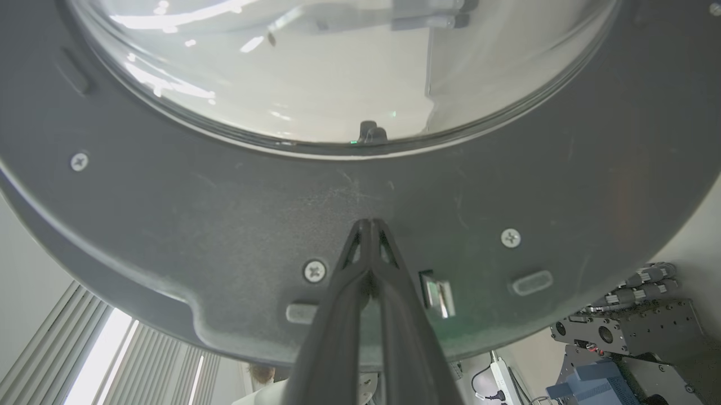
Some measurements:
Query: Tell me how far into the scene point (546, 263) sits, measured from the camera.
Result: The depth is 0.12 m.
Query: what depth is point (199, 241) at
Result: Somewhere near 0.13 m.
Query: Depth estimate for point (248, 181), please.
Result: Maybe 0.15 m.
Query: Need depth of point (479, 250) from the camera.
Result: Roughly 0.13 m.
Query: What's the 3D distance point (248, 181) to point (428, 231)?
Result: That's roughly 0.10 m.
